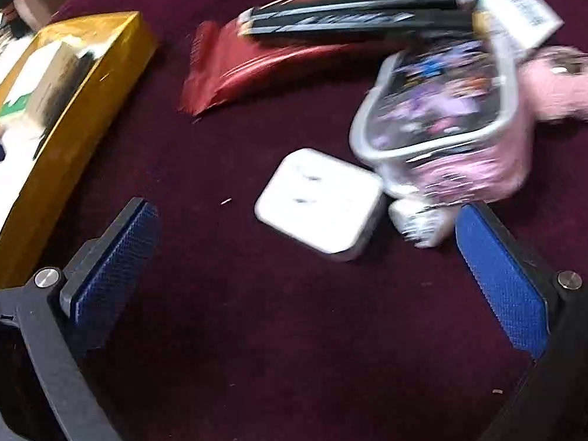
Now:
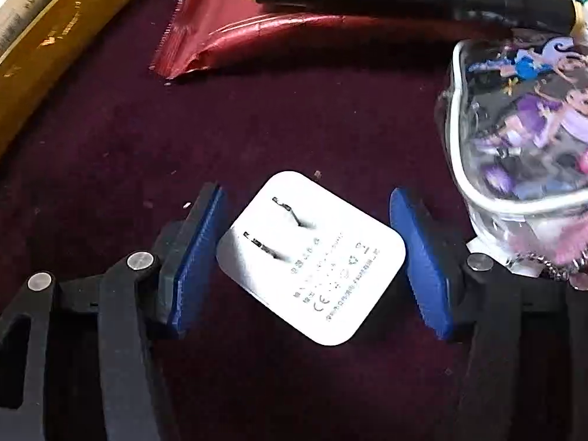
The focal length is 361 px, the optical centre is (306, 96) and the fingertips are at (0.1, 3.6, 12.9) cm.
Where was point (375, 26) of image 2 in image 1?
[336, 52]
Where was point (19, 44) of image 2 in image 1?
[69, 110]
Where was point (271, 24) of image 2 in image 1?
[265, 63]
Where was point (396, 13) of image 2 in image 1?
[348, 42]
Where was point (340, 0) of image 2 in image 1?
[309, 39]
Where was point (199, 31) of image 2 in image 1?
[212, 76]
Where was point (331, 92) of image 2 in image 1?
[314, 103]
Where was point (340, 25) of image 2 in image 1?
[313, 55]
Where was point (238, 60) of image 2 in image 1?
[245, 92]
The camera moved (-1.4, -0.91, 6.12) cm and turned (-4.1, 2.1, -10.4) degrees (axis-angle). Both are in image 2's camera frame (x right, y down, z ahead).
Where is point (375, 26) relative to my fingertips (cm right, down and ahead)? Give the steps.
In image 1: (336, 52)
Lens distortion: small
Corrected for the turn = (336, 52) rotated by (4.1, -2.1, 10.4) degrees = (333, 31)
Parallax in x = 333 - 375 = -42 px
Pixels from centre = 333 - 306 = 27 px
Depth = (focal length × move right - pixels from centre × move ahead) / parallax = (361 × (-1.4) - 27 × 6.12) / (-42) = (-505.4 - 165.24) / (-42) = -670.64 / (-42) = 16.0 cm
Right of the camera = (x - centre x) × depth / focal length = (375 - 306) × 16.0 / 361 = 3.1 cm
Down from the camera = (y - centre y) × depth / focal length = (26 - 96) × 16.0 / 361 = -3.1 cm
From the fingertips = (right, down, depth) - fingertips = (3.1, -3.1, 16.0) - (0.1, 3.6, 12.9) = (3.0, -6.7, 3.1) cm
Between the fingers? no
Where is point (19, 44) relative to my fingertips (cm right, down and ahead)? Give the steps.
In image 1: (69, 110)
Lens distortion: too large to triangulate
Depth ≈ 17.0 cm
Right of the camera ≈ -17.9 cm
Down from the camera ≈ -3.2 cm
From the fingertips = (right, down, depth) - fingertips = (-17.9, -3.2, 17.0) - (0.1, 3.6, 12.9) = (-18.0, -6.8, 4.1) cm
Between the fingers? no
